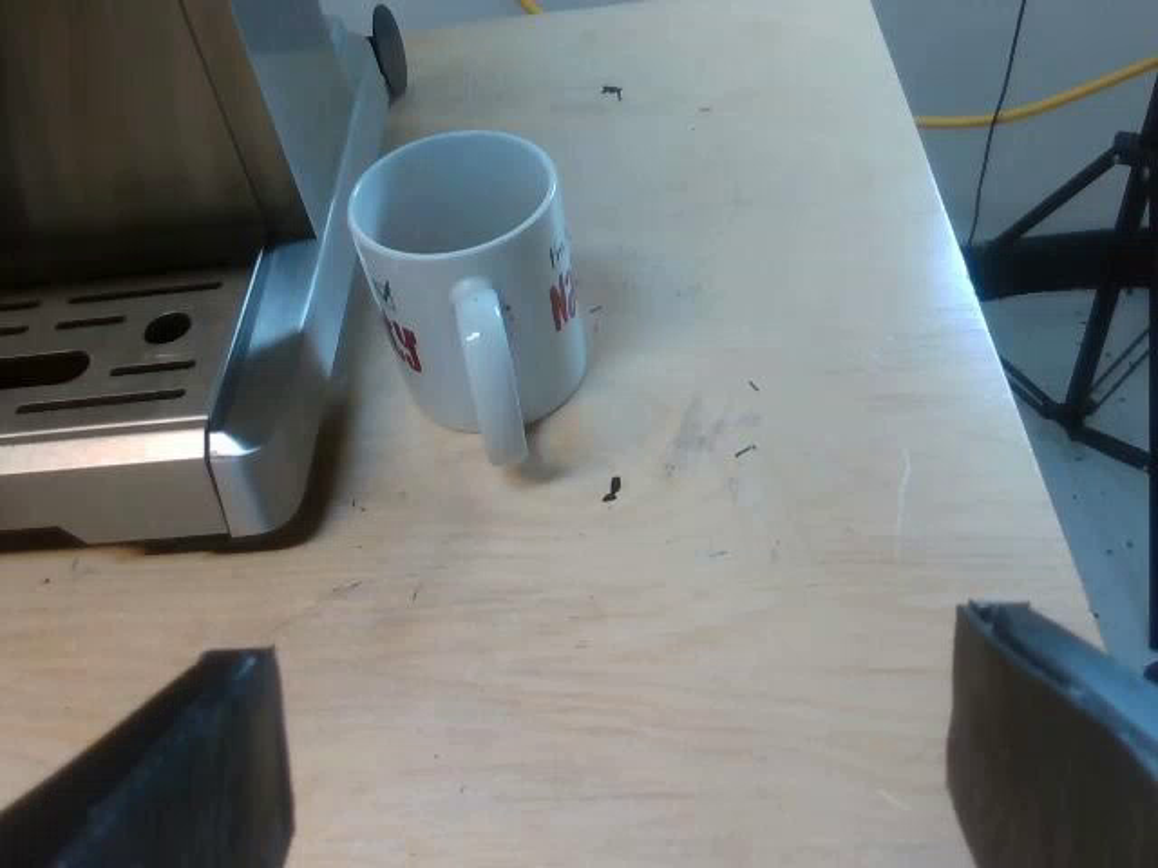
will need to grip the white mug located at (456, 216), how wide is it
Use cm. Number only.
8
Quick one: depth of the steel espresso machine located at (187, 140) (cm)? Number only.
45
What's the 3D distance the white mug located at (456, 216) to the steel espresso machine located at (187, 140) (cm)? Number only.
11
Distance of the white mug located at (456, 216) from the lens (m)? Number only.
0.47
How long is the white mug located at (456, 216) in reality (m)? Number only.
0.14
